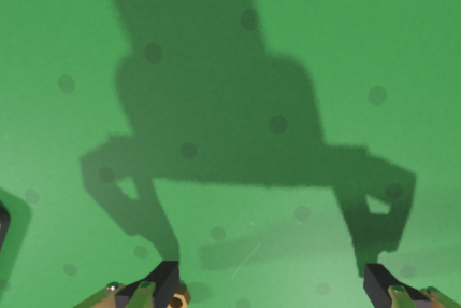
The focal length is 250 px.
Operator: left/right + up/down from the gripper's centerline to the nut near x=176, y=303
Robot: left by 0.059 m, then down by 0.025 m
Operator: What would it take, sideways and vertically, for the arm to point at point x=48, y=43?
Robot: left by 0.111 m, then up by 0.122 m
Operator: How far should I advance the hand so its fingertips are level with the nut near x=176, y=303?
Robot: 0.008 m
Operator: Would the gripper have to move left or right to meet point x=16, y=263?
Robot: left
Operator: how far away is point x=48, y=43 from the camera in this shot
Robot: 0.124 m
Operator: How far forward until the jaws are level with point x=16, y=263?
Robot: 0.014 m
